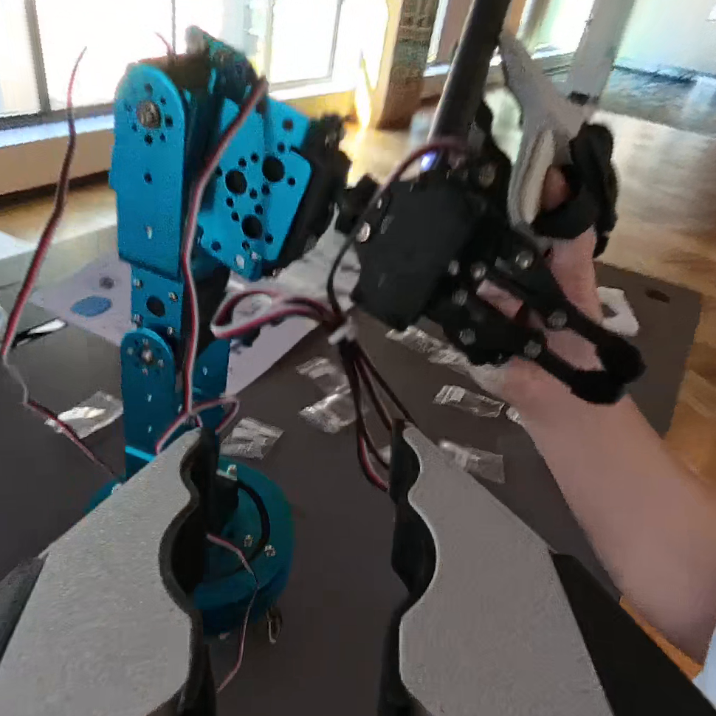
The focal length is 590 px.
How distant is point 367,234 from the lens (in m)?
0.196

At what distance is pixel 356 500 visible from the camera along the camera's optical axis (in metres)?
0.470

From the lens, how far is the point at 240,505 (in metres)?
0.341

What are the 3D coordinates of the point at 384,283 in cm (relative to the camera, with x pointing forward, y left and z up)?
(18.8, -0.7, 2.0)

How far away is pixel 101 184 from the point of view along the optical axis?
4.246m

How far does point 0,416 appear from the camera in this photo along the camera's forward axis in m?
0.480

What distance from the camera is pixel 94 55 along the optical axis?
430.1 centimetres

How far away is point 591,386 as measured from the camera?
224mm

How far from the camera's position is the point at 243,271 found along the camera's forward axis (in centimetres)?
22.8

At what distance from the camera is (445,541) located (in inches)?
3.66

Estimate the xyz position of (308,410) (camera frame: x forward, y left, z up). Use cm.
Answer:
(56.6, 4.9, -5.4)

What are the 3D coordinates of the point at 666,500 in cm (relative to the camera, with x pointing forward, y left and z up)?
(36.7, -18.5, -9.0)
